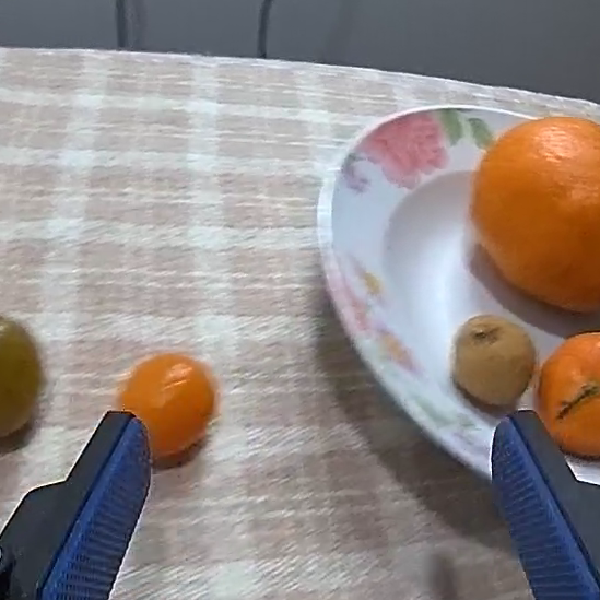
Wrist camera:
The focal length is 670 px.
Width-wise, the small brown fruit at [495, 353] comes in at 0.024 metres.
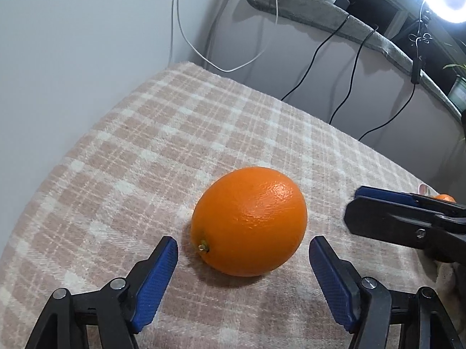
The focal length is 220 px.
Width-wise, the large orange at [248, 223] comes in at 0.060 metres.
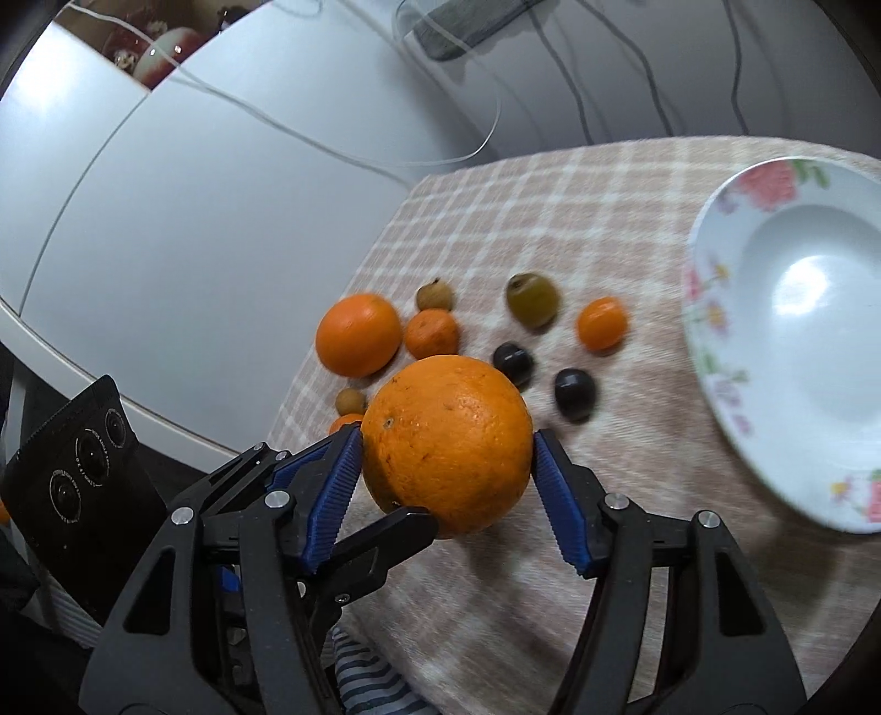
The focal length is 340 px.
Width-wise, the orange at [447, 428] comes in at 0.059 metres.
